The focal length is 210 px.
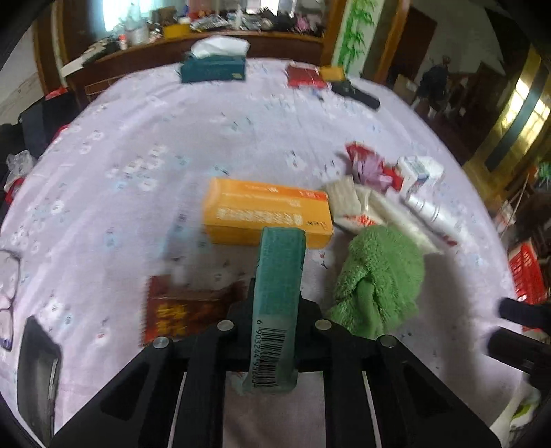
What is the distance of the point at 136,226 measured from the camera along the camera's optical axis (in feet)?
0.556

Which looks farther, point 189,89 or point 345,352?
point 189,89

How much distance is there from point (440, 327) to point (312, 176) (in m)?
0.216

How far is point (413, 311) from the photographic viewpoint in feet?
0.367

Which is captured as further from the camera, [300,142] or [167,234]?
[300,142]

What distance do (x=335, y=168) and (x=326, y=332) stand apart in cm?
20.8

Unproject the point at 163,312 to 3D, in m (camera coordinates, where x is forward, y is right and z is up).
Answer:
(0.112, -0.069, -0.052)

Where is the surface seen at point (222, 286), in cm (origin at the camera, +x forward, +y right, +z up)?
(15.5, -3.9, -4.4)

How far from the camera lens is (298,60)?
0.610 meters

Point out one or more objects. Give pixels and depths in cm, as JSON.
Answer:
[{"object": "orange carton", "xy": [265, 215], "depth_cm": 16.4}, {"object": "flattened teal packet", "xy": [278, 303], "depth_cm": 8.0}, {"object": "green towel", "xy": [382, 279], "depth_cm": 11.3}, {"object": "brown wrapper", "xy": [179, 310], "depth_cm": 11.3}]

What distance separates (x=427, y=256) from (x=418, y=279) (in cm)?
10.7

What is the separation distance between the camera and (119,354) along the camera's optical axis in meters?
0.110

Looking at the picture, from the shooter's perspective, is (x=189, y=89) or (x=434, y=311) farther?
(x=189, y=89)

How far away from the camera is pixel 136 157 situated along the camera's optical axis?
217 mm

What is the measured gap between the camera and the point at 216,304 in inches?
4.79

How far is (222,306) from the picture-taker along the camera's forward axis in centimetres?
12.3

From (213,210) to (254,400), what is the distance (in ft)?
0.481

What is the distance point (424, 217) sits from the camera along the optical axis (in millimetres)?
205
